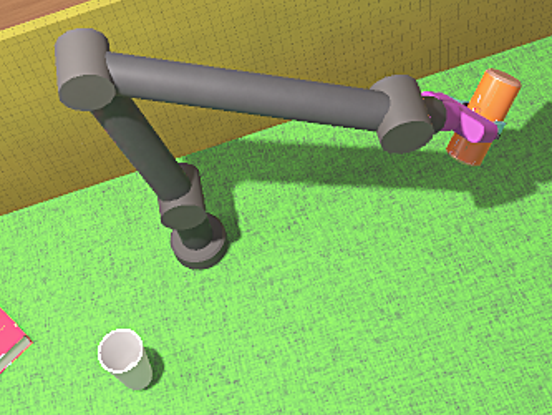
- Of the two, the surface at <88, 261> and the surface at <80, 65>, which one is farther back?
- the surface at <88, 261>
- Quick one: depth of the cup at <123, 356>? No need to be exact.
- roughly 1.5m
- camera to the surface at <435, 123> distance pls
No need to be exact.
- roughly 1.3m
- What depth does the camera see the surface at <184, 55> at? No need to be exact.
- roughly 1.6m
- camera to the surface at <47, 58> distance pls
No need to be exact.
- roughly 1.5m
